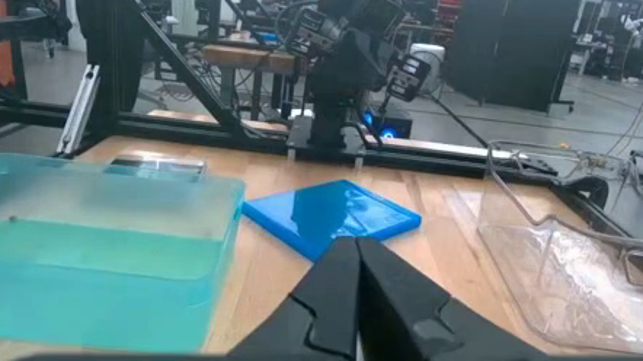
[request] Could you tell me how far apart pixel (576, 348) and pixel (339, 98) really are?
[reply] ~18.5 in
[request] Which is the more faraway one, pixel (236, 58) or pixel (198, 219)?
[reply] pixel (236, 58)
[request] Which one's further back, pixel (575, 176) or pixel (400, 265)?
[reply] pixel (575, 176)
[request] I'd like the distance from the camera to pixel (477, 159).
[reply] ~31.8 in
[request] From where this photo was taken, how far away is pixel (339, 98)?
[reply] ~28.8 in
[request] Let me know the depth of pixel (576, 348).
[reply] ~15.3 in
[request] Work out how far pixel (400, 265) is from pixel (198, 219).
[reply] ~16.0 in
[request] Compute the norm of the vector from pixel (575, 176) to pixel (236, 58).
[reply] ~56.9 in
